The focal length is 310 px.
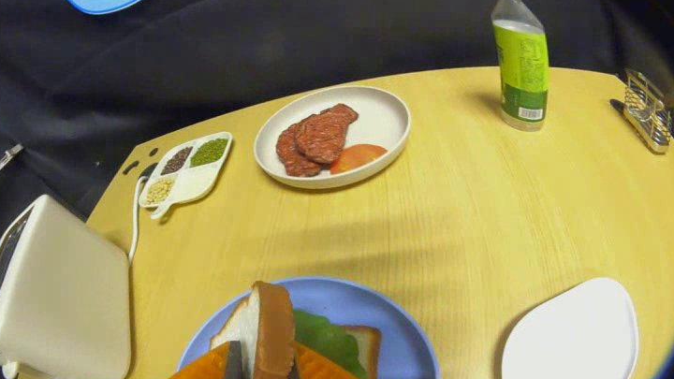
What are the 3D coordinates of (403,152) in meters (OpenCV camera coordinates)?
(0.080, -0.051, 0.358)

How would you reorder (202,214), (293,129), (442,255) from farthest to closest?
(293,129) > (202,214) > (442,255)

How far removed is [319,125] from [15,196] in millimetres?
840

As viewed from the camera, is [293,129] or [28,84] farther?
[28,84]

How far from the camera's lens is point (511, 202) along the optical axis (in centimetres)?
26.7

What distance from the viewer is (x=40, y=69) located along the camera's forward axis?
16.85 inches

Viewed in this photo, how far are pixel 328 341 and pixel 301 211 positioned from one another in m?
0.174

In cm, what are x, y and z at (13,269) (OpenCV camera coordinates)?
(-25.6, 6.5, 13.4)

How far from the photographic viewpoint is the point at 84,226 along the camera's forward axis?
0.265m

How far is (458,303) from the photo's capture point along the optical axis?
0.697 ft

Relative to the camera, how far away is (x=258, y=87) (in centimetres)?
57.9

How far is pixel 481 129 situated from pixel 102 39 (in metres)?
0.706

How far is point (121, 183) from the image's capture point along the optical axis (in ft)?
1.746

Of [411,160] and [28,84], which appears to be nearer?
[411,160]

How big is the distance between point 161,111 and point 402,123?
53.9cm

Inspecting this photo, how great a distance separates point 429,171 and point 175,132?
0.548 metres

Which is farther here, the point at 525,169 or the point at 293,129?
the point at 293,129

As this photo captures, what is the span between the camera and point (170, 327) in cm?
24.5

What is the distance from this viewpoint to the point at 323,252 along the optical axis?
27.9cm

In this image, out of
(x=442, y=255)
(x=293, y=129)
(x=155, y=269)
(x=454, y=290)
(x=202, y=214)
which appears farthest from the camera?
(x=293, y=129)

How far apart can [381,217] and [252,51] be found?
1.448 ft

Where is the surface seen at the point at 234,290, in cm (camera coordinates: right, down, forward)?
(-9.5, 11.0, 26.4)

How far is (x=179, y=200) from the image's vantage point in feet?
1.258
